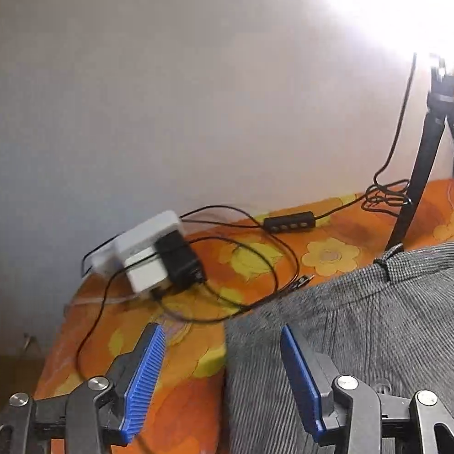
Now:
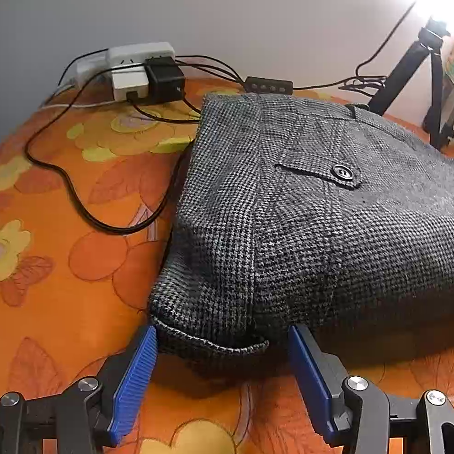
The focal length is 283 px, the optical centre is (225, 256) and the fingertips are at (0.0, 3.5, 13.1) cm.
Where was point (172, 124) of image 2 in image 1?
[204, 326]
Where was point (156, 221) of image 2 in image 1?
out of view
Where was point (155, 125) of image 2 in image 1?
[189, 331]
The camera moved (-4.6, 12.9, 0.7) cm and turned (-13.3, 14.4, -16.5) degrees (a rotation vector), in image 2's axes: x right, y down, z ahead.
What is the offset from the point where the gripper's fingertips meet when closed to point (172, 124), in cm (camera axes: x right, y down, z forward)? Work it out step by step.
Same point in image 1: (204, 326)
Lens distortion: too large to triangulate
Depth ≈ 27.1 cm
Right of the camera ≈ -5.6 cm
Down from the camera ≈ -13.9 cm
Offset = (right, down, depth) − fingertips = (-5.6, -13.9, 27.1) − (0.0, 3.5, 13.1) = (-5.6, -17.4, 14.0) cm
Between the fingers? no
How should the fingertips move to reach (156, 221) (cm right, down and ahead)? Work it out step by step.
Same point in image 1: out of view, so can't triangulate
Depth ≈ 18.6 cm
Right of the camera = (x − centre x) × depth ÷ focal length = (156 − 225) × 18.6 ÷ 283 = -4.5 cm
Down from the camera = (y − centre y) × depth ÷ focal length = (221 − 256) × 18.6 ÷ 283 = -2.3 cm
Offset = (right, down, depth) − fingertips = (-4.5, -2.3, 18.6) − (0.0, 3.5, 13.1) = (-4.5, -5.8, 5.5) cm
Between the fingers? no
